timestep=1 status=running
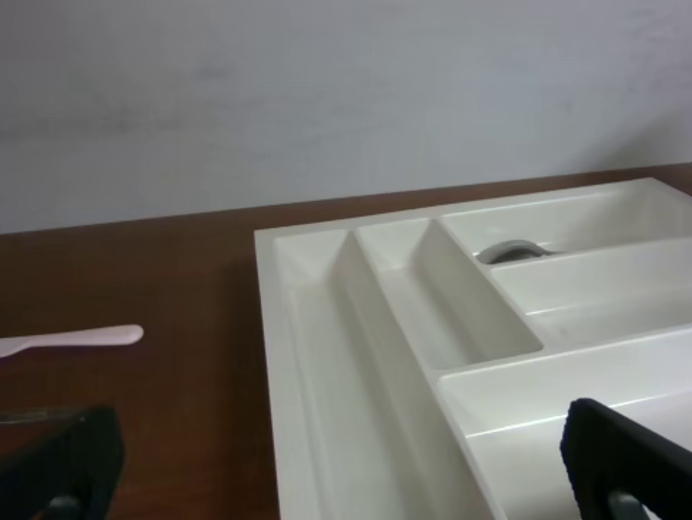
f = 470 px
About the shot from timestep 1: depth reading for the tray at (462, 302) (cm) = 38.4
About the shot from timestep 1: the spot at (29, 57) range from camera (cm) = 49.3
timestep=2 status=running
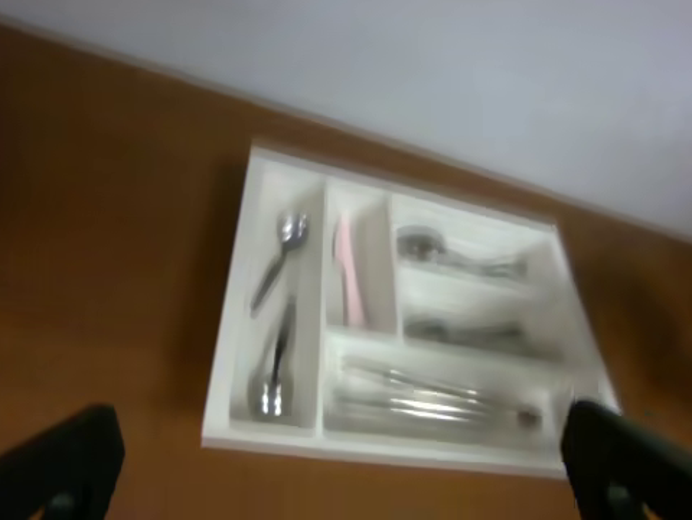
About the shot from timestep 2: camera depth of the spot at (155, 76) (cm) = 62.7
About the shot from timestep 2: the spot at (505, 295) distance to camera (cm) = 57.2
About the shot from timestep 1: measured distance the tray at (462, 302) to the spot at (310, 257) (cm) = 14.4
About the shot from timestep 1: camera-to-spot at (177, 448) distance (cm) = 29.5
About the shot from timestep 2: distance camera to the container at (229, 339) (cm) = 39.8
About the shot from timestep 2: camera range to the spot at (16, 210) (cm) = 45.1
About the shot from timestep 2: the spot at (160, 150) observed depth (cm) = 55.5
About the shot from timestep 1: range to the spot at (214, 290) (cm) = 45.0
